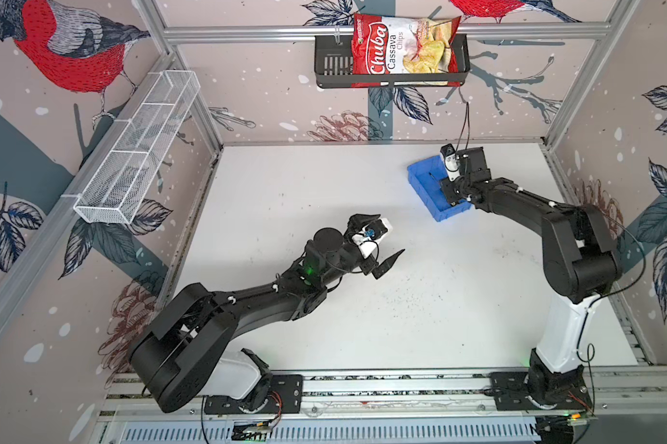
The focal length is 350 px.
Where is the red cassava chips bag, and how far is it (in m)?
(380, 44), 0.892 m
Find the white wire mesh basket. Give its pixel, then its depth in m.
(113, 196), 0.705 m
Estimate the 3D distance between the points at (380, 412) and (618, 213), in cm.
79.1
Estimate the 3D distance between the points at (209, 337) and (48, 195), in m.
0.464
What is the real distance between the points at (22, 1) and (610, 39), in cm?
129.4
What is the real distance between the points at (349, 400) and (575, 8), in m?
1.093
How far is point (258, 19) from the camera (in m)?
0.940
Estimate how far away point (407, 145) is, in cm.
127.6
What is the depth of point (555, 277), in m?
0.548
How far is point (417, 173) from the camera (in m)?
1.117
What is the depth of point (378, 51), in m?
0.894
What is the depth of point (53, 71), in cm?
64.3
